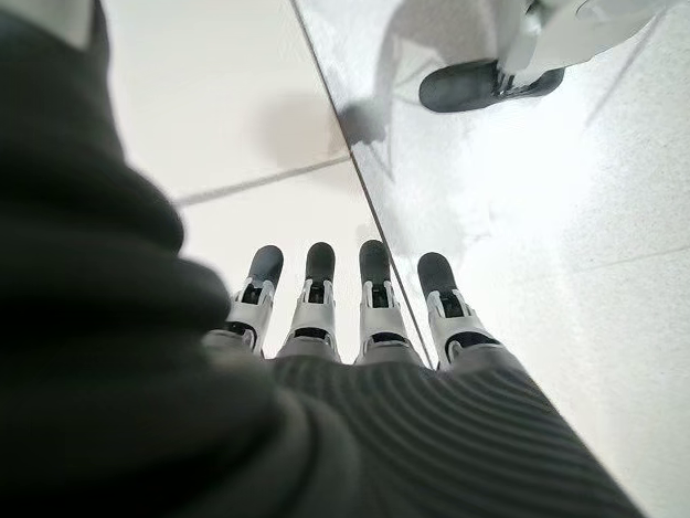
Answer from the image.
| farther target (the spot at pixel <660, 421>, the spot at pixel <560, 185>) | The spot at pixel <660, 421> |
